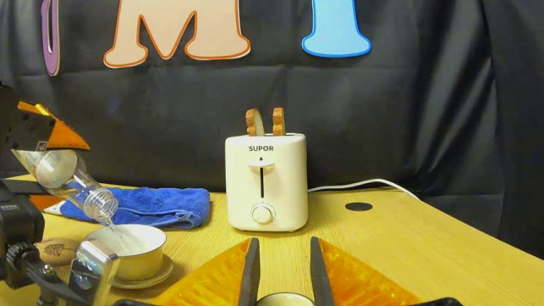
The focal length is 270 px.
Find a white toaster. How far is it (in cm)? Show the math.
Location: (263, 158)
Edges: (226, 184), (306, 181)
Apparent size = √((306 − 226)² + (184 − 181)²) = 80 px
True size ≈ 12.2 cm
Depth = focal length × true size / apparent size = 270 × 12.2 / 80 = 41.2 cm
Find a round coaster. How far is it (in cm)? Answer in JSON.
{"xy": [123, 284], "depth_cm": 18.3}
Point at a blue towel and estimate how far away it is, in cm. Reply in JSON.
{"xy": [165, 208], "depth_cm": 41.1}
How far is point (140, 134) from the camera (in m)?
0.595
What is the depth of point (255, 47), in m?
0.588
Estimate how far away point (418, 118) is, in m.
0.599
